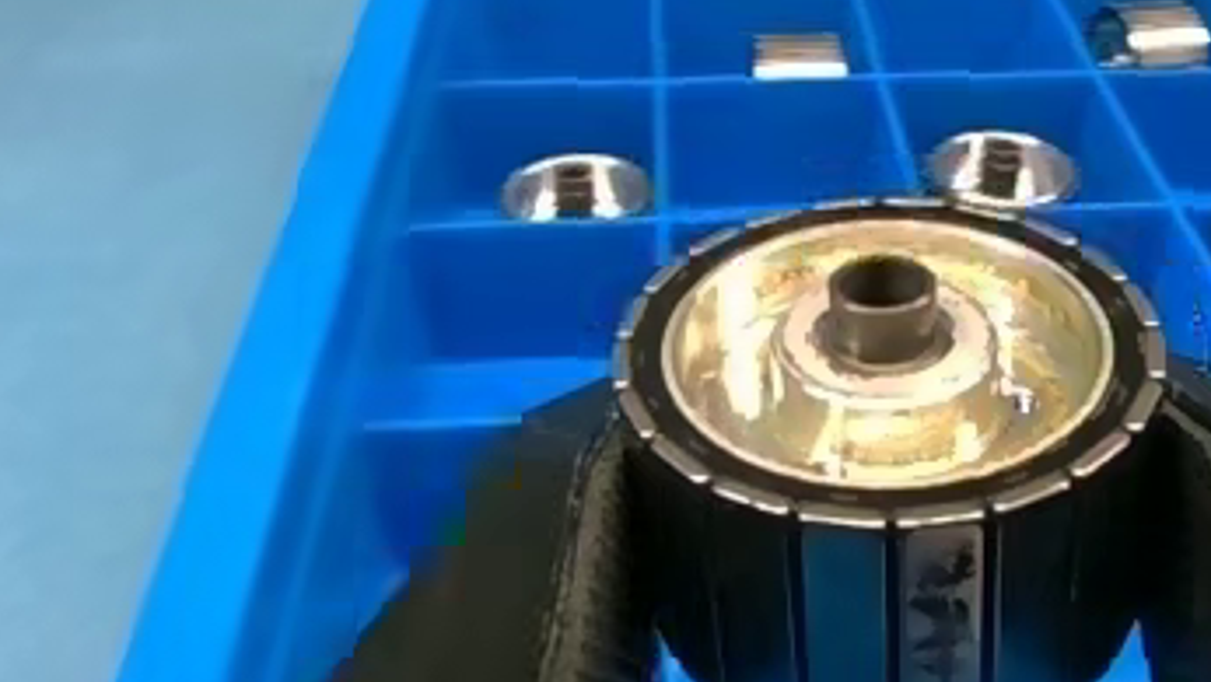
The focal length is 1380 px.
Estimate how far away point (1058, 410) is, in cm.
8.3
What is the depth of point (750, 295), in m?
0.094
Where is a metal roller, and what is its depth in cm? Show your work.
Position in the image: (890, 403)
Edges: (641, 492), (1144, 462)
Span in the image = √((1144 - 641)² + (492 - 462)²) = 504 px
Real span ≈ 3.0 cm
Distance = focal length · real span / span in the image = 1380 · 3.0 / 504 = 8.2 cm
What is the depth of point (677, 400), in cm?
8.5
